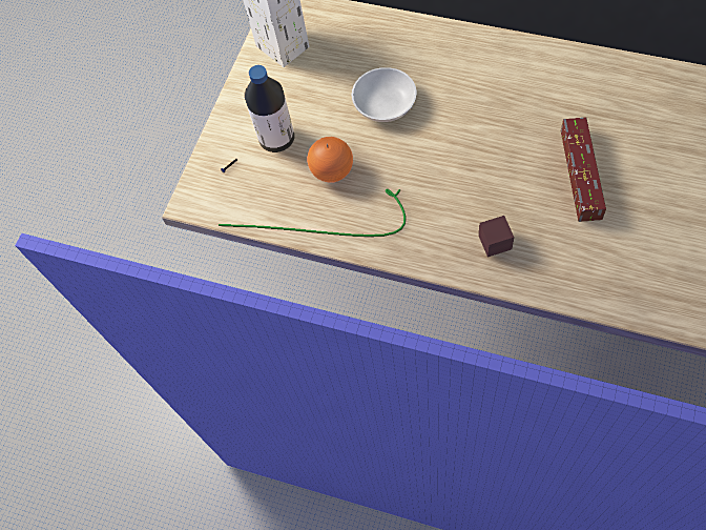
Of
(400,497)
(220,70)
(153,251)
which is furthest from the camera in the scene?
(220,70)

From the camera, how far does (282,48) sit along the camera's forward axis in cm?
158.4

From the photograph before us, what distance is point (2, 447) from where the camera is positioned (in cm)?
232.8

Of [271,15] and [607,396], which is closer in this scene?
[607,396]

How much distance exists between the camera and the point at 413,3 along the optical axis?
6.477 feet

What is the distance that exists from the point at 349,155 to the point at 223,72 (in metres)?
1.55

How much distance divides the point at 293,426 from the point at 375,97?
0.64 metres

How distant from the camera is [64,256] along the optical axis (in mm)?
1108

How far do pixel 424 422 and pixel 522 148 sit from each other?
539mm

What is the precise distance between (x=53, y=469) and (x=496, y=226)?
5.007 feet

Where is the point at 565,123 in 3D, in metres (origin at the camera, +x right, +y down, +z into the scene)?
(0.379, -0.252, 1.465)

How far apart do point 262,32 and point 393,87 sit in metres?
0.27

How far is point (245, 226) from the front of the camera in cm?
146.7

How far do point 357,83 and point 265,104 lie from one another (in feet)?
0.72

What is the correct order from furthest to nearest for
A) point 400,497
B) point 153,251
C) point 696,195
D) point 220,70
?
point 220,70 > point 153,251 > point 400,497 > point 696,195

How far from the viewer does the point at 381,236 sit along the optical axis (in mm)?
1435

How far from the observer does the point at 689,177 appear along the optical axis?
1436 mm

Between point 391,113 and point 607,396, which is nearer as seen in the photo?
point 607,396

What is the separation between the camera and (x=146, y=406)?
234.3 cm

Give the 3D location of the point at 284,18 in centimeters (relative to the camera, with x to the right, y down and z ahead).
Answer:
(-12.7, -45.4, 153.1)

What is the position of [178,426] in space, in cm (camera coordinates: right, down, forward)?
(-48.3, 44.6, 230.8)

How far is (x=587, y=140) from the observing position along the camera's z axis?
4.741 feet
